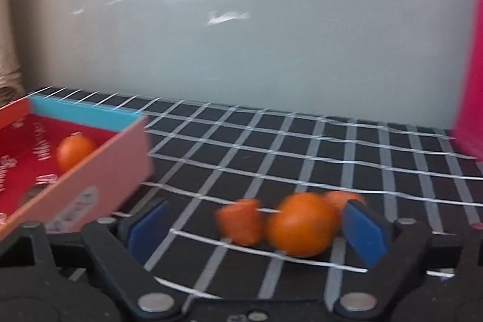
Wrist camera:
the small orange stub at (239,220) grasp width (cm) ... 3.0
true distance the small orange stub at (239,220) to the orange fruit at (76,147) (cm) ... 15.5
